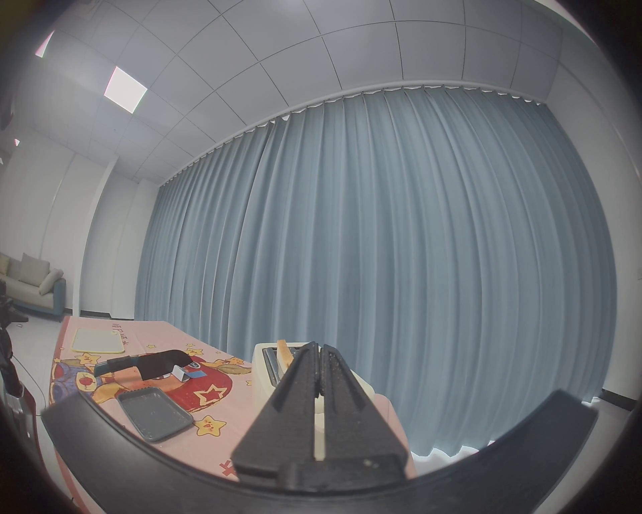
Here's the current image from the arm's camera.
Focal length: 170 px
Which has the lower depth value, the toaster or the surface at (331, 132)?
Closer: the toaster
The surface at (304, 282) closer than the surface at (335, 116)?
yes
